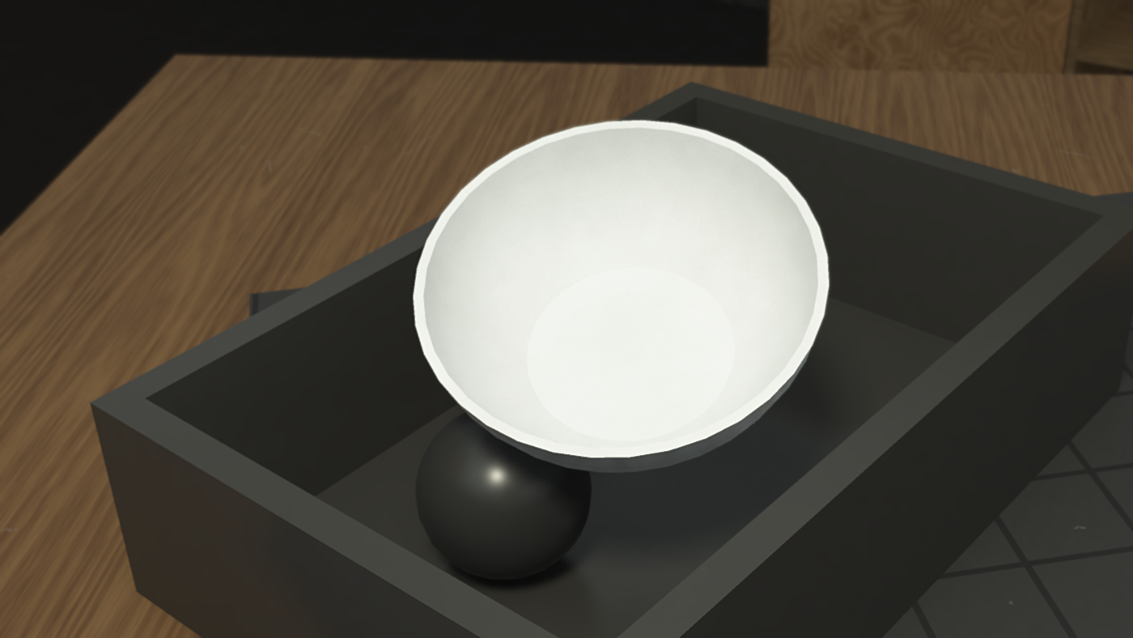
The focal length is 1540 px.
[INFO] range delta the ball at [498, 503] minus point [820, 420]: -101 mm
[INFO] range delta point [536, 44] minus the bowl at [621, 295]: 2505 mm
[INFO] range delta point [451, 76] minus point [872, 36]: -1407 mm
